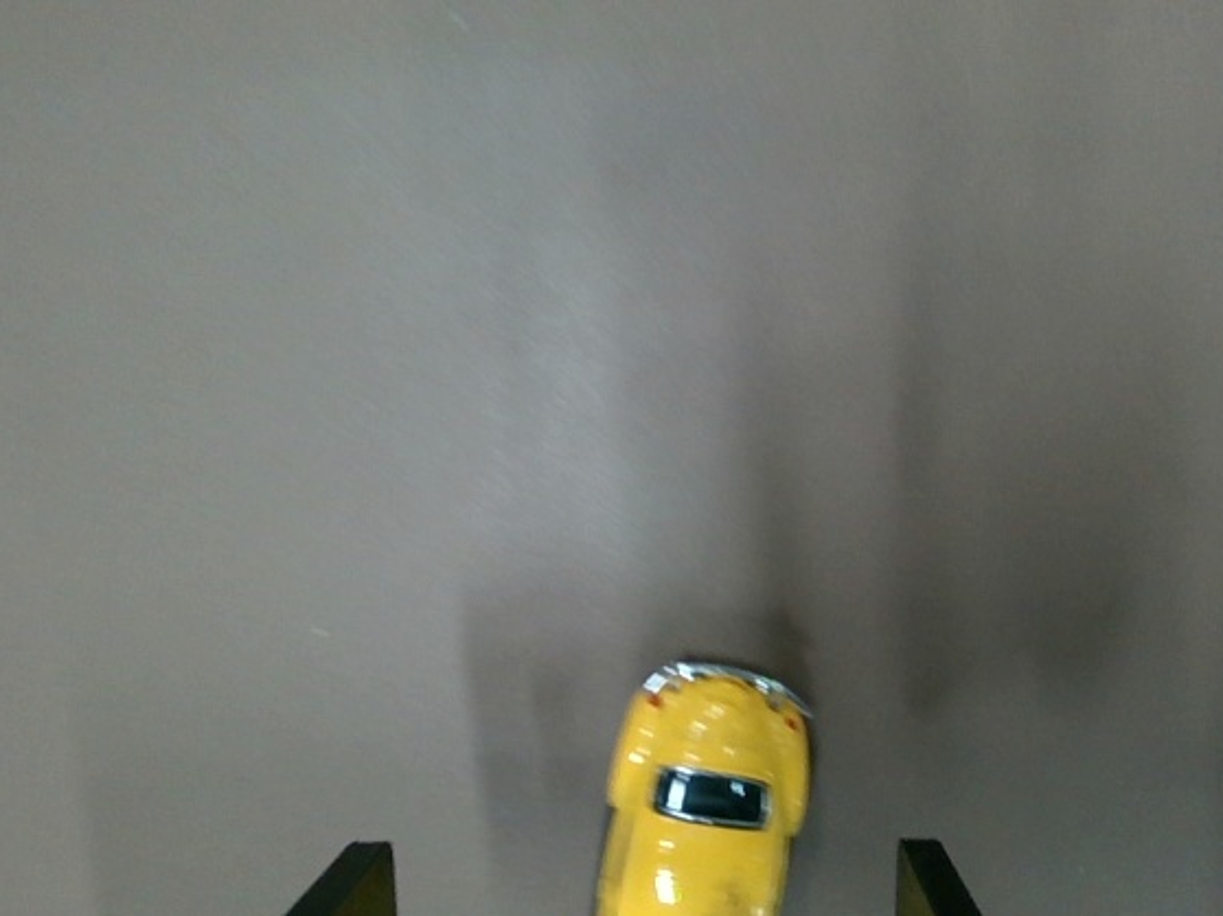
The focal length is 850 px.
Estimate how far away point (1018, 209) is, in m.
0.180
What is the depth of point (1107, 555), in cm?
19.0
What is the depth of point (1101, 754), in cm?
19.7
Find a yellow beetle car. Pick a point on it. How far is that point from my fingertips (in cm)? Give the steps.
Where the fingertips would meet: pixel (648, 856), depth ≈ 16.4 cm
Yellow beetle car: pixel (711, 761), depth ≈ 18.2 cm
Forward = object depth - fingertip depth = 18.2 - 16.4 = 1.8 cm
Right of the fingertips ≈ 1.2 cm
Down from the fingertips ≈ -1.4 cm
Distance = √(forward² + right² + down²) = √(1.8² + 1.2² + (-1.4)²) = 2.6 cm
